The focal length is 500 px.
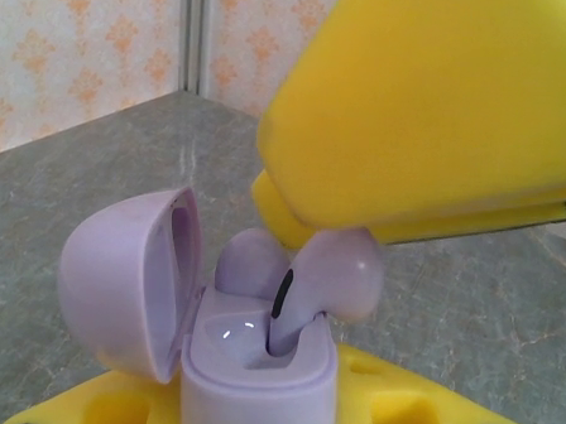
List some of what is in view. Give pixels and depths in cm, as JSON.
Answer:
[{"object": "glossy dome-lidded case", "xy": [258, 384], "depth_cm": 5.9}, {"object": "stemmed earbud", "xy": [340, 270], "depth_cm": 7.0}]

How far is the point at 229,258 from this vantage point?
0.268ft

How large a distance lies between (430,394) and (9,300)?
1.297ft

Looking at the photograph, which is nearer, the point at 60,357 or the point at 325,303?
the point at 325,303

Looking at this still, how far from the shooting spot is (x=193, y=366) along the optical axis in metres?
0.061

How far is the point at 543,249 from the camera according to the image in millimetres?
559

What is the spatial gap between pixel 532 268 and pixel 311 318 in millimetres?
521

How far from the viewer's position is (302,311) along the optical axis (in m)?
0.072

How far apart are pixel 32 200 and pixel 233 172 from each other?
0.746ft

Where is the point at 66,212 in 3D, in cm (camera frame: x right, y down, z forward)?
(-22.0, 0.1, 49.0)

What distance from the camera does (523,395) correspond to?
388 millimetres

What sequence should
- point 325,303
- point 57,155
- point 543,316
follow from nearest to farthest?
point 325,303, point 543,316, point 57,155

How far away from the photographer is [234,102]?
0.823 m

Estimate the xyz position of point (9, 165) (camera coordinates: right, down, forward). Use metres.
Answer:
(-0.312, -0.052, 0.544)

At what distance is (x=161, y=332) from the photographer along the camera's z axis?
6.6 cm

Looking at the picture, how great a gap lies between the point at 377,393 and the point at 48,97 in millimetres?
662

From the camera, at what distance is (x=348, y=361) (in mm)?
82

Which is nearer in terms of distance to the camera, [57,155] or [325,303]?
[325,303]
